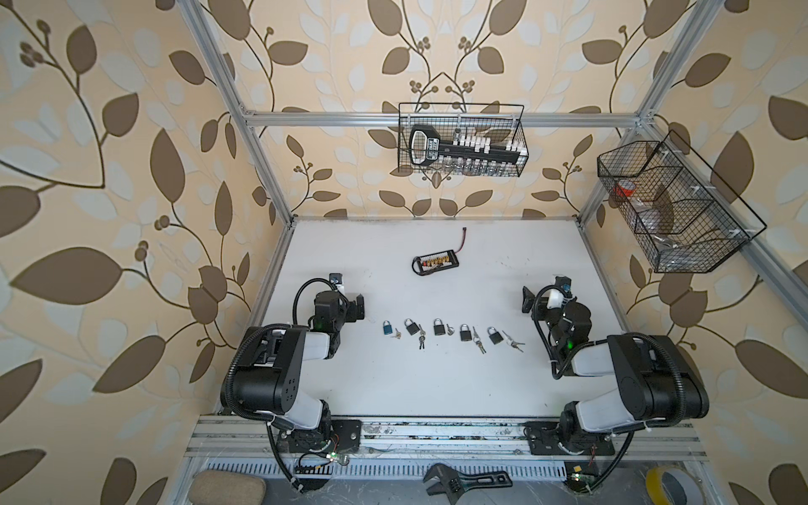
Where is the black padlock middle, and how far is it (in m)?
(466, 335), 0.921 m
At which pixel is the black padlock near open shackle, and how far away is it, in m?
(439, 329), 0.935 m
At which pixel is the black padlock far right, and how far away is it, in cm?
(495, 337), 91.9 cm
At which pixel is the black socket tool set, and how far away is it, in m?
(426, 147), 0.864 m
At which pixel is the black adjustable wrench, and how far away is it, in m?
(451, 485), 0.682 m
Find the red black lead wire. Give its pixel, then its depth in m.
(464, 229), 1.194 m
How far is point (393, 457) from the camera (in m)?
0.731
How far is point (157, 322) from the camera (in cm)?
65.7
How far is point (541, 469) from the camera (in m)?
0.712
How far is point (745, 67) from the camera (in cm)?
65.1
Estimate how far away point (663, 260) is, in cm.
66.2
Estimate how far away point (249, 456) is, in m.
0.727
